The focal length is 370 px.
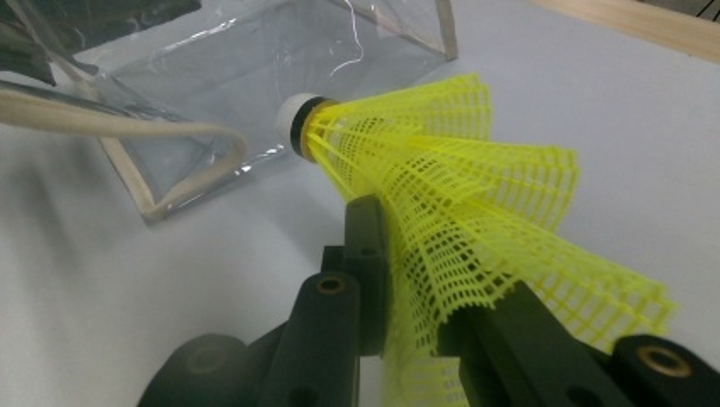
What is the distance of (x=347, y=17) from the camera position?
344mm

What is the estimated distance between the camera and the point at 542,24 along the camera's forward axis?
30.2cm

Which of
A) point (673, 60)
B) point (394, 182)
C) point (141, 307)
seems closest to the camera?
point (394, 182)

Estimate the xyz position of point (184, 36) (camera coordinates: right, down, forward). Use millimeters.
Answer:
(-170, -162, 355)

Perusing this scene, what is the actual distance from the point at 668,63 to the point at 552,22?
0.089 metres

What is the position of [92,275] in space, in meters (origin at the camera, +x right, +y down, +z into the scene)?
(-0.144, 0.039, 0.197)

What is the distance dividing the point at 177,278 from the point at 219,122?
123 mm

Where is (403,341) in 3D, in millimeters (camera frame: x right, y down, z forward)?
(9, 29, 76)

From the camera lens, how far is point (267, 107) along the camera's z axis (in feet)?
0.890

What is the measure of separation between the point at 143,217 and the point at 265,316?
106 mm

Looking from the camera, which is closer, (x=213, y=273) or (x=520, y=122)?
(x=213, y=273)

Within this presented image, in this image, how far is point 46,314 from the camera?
186mm

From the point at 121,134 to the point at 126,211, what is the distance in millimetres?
96

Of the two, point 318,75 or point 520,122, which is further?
point 318,75

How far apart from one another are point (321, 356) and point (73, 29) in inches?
17.58

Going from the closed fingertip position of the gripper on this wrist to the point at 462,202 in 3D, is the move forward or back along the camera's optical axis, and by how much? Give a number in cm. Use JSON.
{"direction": "back", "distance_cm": 2.6}

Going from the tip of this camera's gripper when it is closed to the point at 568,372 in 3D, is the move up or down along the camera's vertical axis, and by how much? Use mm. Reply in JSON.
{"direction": "down", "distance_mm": 17}

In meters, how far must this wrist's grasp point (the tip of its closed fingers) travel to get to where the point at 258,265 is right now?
0.102

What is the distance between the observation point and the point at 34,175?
252mm

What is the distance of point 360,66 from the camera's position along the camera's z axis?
0.957 feet

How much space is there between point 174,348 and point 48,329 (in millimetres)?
70

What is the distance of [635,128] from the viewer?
221mm

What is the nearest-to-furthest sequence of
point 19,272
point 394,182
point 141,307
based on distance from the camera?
point 394,182 → point 141,307 → point 19,272

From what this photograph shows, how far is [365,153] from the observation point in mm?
108

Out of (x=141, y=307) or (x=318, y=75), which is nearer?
(x=141, y=307)

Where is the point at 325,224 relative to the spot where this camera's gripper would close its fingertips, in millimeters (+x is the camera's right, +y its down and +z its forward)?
(-27, 5, 90)

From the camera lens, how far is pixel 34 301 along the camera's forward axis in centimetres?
19.1
